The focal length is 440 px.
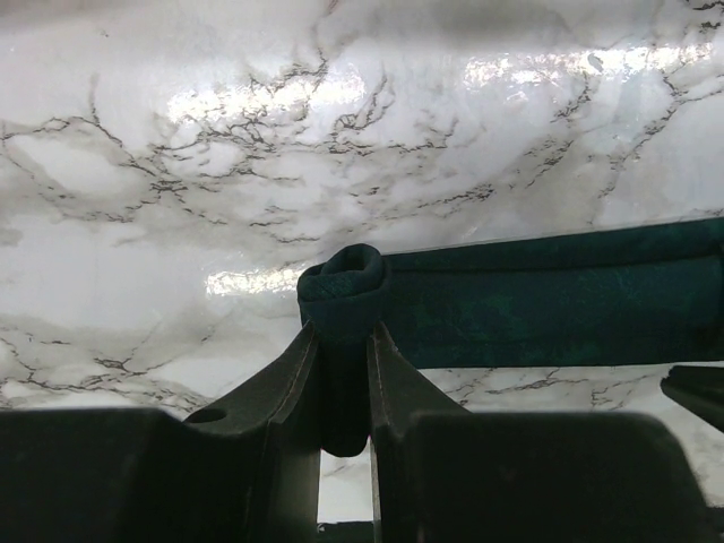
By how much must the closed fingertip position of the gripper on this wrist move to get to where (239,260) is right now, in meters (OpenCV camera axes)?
(-0.049, -0.026, 0.045)

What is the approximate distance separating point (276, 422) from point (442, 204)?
0.136 m

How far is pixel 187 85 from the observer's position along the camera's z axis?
0.568ft

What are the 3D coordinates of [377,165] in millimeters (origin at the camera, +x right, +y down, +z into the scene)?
(5, -45, 181)

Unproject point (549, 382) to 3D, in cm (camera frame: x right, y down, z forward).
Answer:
(8.8, 5.0, 21.0)

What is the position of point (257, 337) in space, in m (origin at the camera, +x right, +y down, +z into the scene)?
(-0.050, 0.028, 0.205)

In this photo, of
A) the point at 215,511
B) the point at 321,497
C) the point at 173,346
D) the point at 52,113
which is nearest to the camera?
the point at 215,511

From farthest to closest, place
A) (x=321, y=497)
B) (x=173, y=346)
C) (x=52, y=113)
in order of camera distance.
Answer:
(x=321, y=497)
(x=173, y=346)
(x=52, y=113)

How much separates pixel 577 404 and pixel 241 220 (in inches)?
7.07

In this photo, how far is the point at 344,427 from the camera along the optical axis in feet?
0.428

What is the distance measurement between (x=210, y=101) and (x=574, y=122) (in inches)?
5.69

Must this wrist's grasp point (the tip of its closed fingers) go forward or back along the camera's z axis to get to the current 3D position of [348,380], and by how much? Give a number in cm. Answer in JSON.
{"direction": "back", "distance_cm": 2.1}

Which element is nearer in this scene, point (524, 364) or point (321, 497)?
point (524, 364)

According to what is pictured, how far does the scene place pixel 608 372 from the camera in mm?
208

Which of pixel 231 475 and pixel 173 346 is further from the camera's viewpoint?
pixel 173 346

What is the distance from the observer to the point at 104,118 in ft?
0.581

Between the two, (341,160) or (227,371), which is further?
(227,371)

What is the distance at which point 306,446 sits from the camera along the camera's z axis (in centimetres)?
9.2

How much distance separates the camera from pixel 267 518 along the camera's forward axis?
65 mm

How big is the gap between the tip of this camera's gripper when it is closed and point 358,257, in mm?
28

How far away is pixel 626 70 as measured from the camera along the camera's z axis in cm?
16.9

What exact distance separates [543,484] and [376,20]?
175 millimetres

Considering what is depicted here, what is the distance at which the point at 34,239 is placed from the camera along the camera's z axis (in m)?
0.193

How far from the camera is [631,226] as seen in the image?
0.187 meters

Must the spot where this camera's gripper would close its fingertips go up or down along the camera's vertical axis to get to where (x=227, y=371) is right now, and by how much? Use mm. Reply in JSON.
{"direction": "down", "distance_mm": 26}

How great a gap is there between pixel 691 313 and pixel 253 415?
0.643 feet
